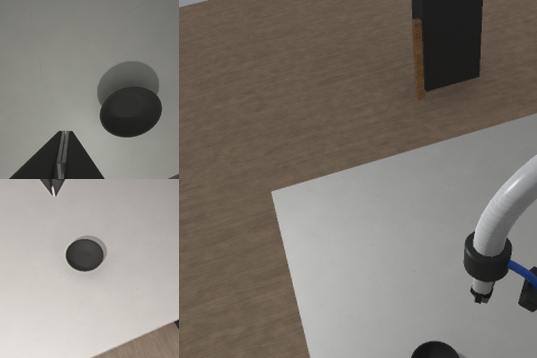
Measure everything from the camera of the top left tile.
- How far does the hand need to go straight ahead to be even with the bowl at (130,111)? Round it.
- approx. 0.14 metres
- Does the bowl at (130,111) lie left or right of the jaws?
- right
